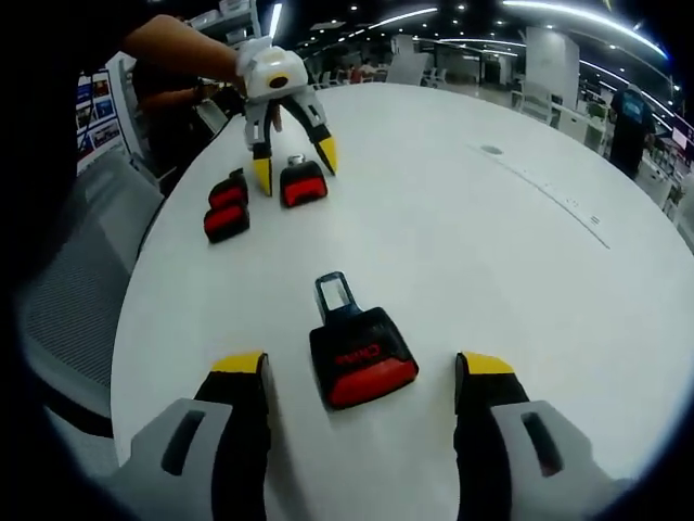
Point 367,176 sits 29 centimetres from the camera.
The depth of point 313,382 is 13 centimetres.
A straight line from point 313,382 to point 354,271 would be 9 centimetres long.
Between point 249,279 and point 385,92, the one lying at greater depth is point 385,92.
